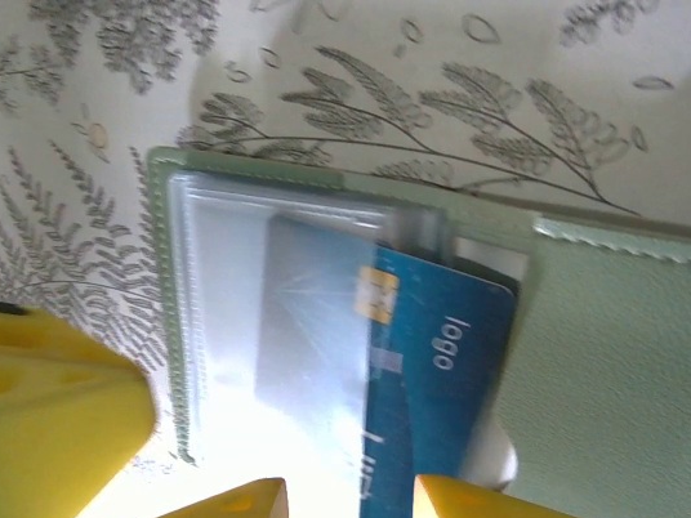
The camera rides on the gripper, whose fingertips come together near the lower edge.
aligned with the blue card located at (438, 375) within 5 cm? yes
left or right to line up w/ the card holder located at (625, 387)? right
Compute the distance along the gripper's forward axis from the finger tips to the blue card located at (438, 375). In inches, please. roughly 0.7 in
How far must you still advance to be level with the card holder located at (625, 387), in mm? roughly 9 mm
